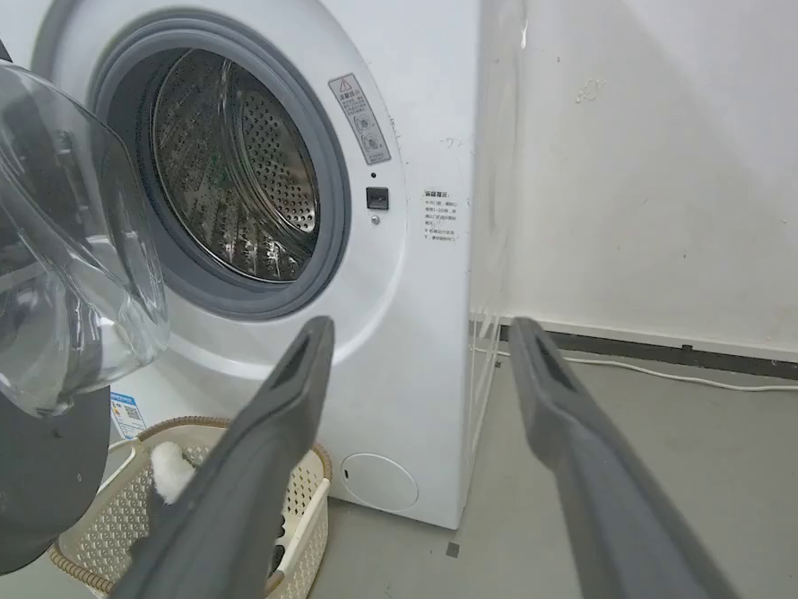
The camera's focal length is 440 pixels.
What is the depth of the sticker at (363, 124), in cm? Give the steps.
Real size ~ 8.1 cm
Edges: (340, 76), (381, 161)
Size in the image = sqrt((381 - 340)**2 + (161 - 76)**2) = 94 px
Distance from the camera = focal length * real size / size in the image = 440 * 8.1 / 94 = 37.9 cm
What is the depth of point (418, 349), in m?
0.474
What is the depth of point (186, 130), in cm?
61.4
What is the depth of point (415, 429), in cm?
53.1
